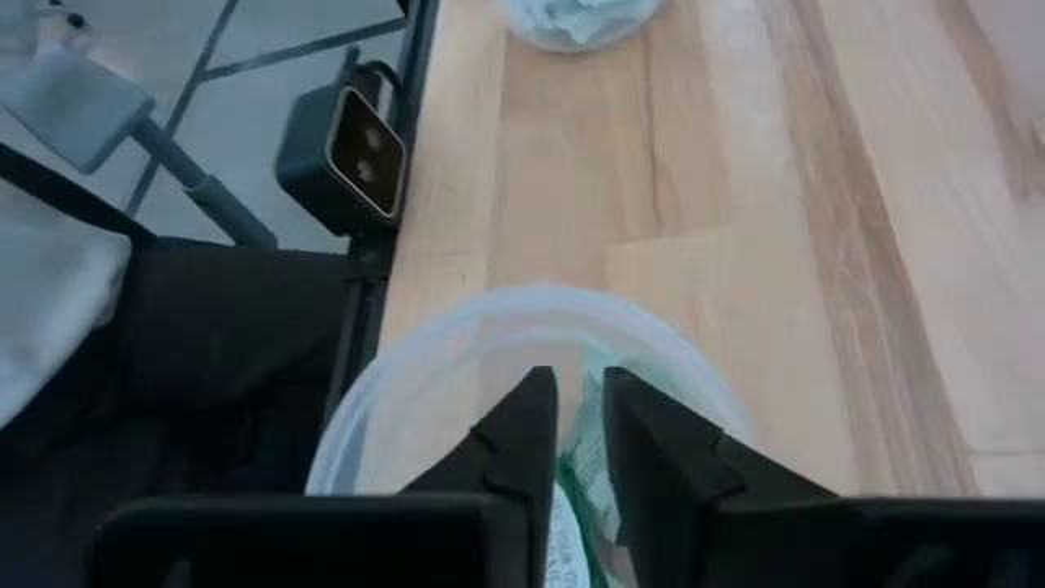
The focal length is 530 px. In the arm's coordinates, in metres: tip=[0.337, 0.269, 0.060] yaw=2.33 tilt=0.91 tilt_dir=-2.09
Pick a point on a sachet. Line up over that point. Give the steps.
Sachet: pixel (582, 498)
Where the gripper would land: (633, 454)
Offset right in the image: about -0.012 m
Offset up in the image: about -0.014 m
Image right, in the arm's axes = (cos(yaw), sin(yaw)) = (cos(2.33), sin(2.33)) = (-0.688, 0.725)
Image up, in the arm's axes = (-sin(yaw), cos(yaw)) = (-0.725, -0.688)
Move = offset right * image right + offset up * image up = -0.012 * (-0.688, 0.725) + (-0.014) * (-0.725, -0.688) = (0.018, 0.001) m
Target = tip + move = (0.337, 0.269) + (0.018, 0.001) = (0.355, 0.270) m
Distance to move = sqrt(0.018^2 + 0.001^2) = 0.018 m
Lined up to begin with (within 0.02 m)? 0.018 < 0.02, so yes
